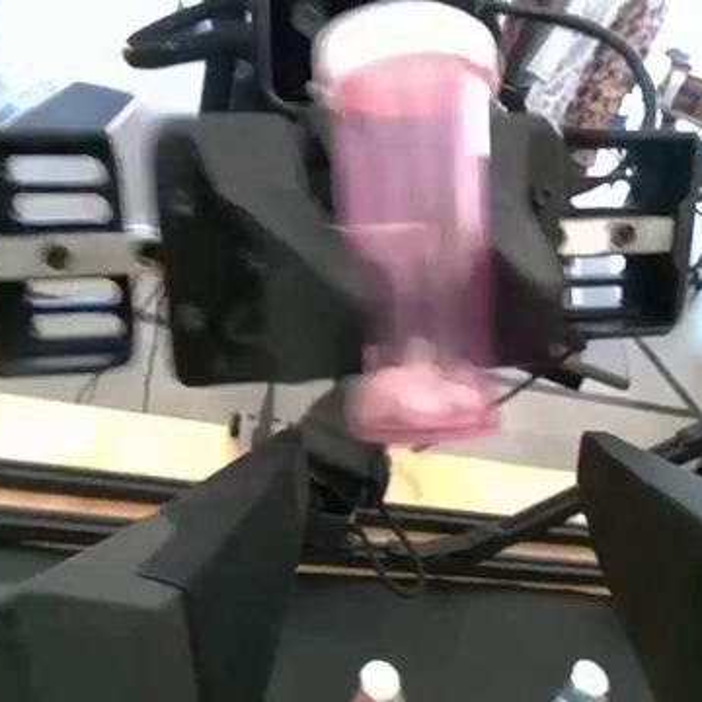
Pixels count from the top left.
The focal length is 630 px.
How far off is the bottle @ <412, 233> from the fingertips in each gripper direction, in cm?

0.6 cm to the left / 4.1 cm up / 0.4 cm back

